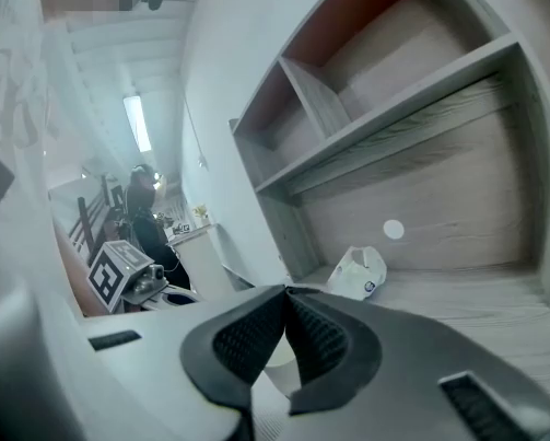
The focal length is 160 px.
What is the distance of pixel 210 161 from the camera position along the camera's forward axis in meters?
1.298

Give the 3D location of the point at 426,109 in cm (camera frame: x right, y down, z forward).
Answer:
(25.9, -18.3, 17.7)

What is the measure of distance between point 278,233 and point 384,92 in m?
0.477

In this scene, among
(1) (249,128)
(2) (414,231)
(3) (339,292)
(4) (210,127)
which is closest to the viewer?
(2) (414,231)

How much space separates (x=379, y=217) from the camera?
35.4 centimetres

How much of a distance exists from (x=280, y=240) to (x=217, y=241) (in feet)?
5.962

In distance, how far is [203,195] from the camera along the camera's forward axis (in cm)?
190.4

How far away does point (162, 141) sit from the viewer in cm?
247.3

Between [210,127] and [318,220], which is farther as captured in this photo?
[210,127]

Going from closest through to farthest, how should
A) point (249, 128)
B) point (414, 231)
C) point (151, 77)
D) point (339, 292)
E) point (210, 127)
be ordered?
point (414, 231)
point (339, 292)
point (249, 128)
point (210, 127)
point (151, 77)

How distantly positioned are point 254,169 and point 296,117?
21.4cm

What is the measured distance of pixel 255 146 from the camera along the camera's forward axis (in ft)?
1.780

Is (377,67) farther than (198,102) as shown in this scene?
No

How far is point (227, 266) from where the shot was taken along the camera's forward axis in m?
2.245

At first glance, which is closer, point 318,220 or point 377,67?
point 377,67

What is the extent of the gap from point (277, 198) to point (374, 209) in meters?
0.312

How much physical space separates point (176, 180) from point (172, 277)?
119.81 inches

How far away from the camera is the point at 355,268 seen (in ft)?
1.100

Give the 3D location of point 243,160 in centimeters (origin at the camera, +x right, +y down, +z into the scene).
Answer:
(-10.6, -19.6, 51.4)

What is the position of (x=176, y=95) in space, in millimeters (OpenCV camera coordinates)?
(-1394, -1677, 1720)

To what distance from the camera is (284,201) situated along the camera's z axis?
0.572 meters

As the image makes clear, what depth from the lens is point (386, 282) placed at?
33.8 cm

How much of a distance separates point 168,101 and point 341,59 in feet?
8.531
